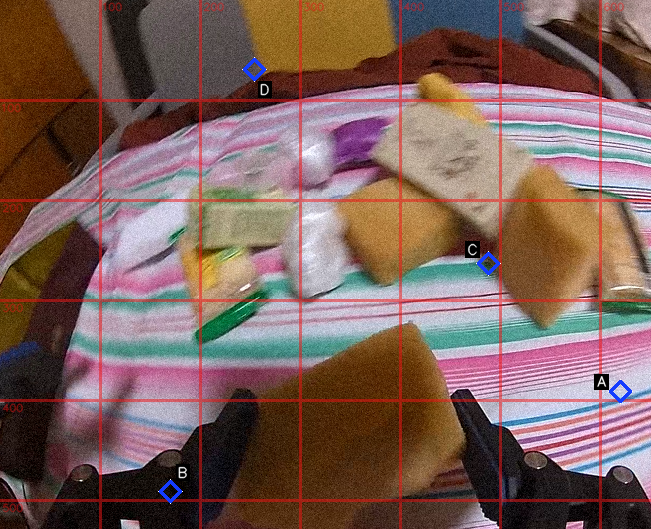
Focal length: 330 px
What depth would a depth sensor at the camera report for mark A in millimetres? Mark A sits about 112 millimetres away.
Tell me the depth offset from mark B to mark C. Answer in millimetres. It's 131 millimetres farther away.
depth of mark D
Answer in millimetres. About 812 millimetres from the camera.
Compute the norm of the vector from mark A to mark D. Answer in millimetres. Around 1011 millimetres, point to point.
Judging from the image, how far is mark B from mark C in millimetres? 198 millimetres
